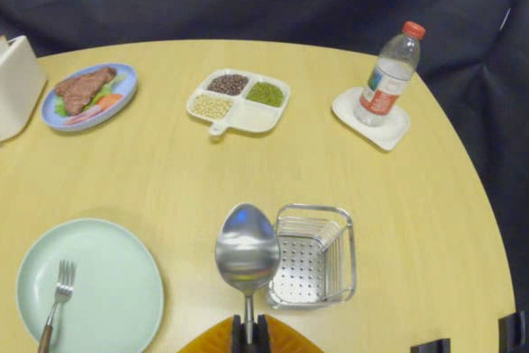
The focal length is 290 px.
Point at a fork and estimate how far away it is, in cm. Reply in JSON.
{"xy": [62, 298], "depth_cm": 26.7}
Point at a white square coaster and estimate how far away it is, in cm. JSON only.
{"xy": [375, 125], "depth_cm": 46.8}
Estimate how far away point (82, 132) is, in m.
0.43
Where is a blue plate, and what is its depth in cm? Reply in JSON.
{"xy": [123, 100], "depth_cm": 44.0}
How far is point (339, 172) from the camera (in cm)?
41.5
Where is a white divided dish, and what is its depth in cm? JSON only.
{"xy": [242, 117], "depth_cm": 45.2}
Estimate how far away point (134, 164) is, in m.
0.40
